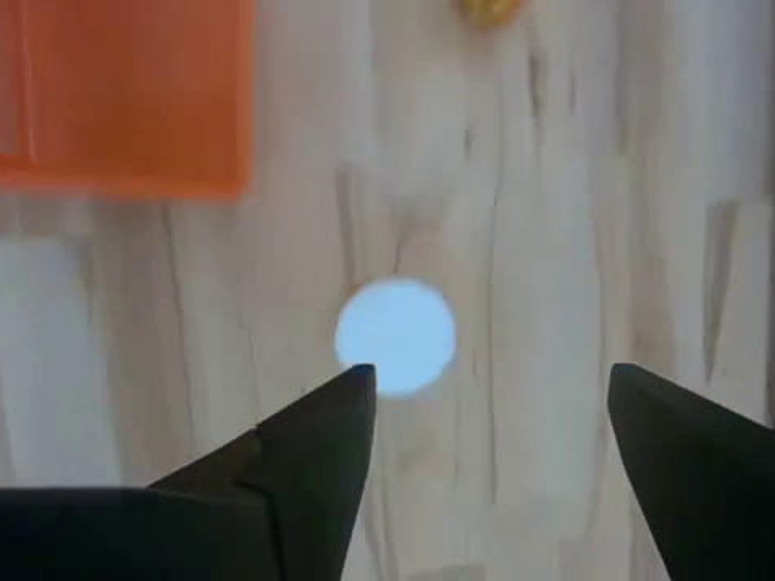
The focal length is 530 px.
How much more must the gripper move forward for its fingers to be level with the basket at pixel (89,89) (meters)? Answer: 0.147 m.
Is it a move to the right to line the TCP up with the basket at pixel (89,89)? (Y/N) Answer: N.
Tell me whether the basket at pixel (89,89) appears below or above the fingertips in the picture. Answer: Above.
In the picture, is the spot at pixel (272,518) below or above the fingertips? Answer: Below.
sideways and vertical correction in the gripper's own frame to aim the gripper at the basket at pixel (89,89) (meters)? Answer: 0.166 m to the left / 0.060 m up.
